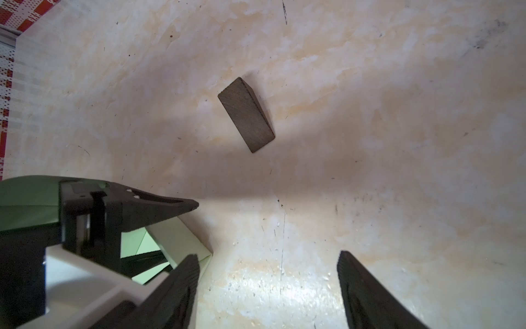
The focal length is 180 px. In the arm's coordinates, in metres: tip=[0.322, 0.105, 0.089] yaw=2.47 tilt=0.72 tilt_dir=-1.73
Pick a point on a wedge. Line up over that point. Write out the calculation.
Wedge: pixel (246, 113)
Where the gripper would land: (299, 232)
Gap right in the picture ≈ -0.045 m
Gap up in the picture ≈ 0.105 m
Picture right, in the arm's axes = (cos(yaw), sin(yaw)) = (cos(2.47), sin(2.47)) = (-0.783, 0.622)
Picture up, in the arm's axes = (-sin(yaw), cos(yaw)) = (-0.622, -0.783)
Move = gap right · picture right + gap up · picture up = -0.045 · (-0.783, 0.622) + 0.105 · (-0.622, -0.783) = (-0.030, -0.110) m
Goal = tip + move = (0.322, 0.105) + (-0.030, -0.110) = (0.292, -0.005) m
Distance to move = √((-0.030)² + (-0.110)²) = 0.114 m
Lined up to begin with (within 0.02 m)? 0.114 ≥ 0.02, so no
